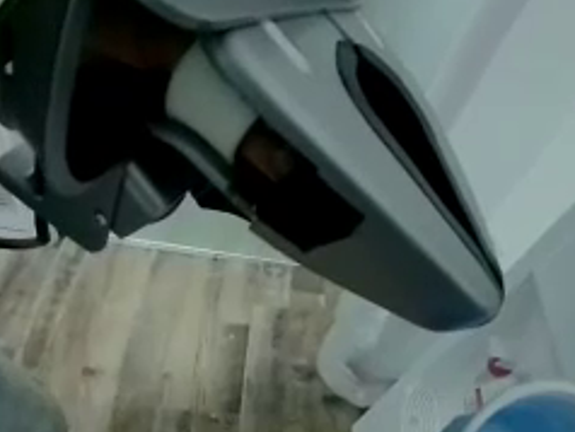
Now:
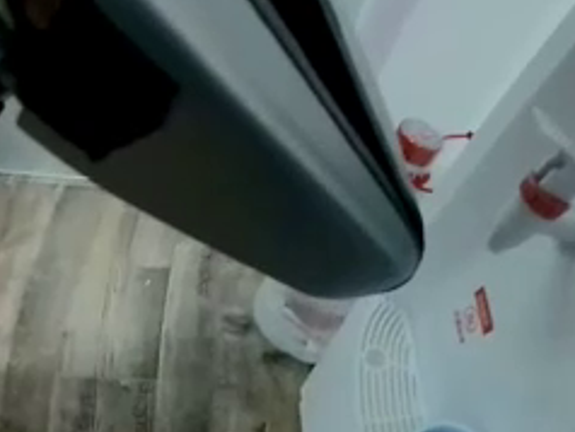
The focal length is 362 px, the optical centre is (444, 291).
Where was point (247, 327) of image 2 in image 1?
[311, 375]
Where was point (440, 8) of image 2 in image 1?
[467, 137]
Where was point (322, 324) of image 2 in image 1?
[373, 381]
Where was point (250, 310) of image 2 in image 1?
[314, 362]
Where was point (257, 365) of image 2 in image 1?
[318, 406]
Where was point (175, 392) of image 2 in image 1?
[254, 425]
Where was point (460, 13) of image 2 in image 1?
[482, 141]
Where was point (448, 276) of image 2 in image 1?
[460, 374]
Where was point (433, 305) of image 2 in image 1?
[451, 389]
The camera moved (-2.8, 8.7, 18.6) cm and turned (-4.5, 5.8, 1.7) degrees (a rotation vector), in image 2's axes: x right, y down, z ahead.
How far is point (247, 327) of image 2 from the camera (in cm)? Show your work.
In image 1: (311, 375)
Lens distortion: too large to triangulate
Depth ~ 68.9 cm
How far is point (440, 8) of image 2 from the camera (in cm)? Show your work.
In image 1: (467, 137)
Lens distortion: too large to triangulate
Depth ~ 50.4 cm
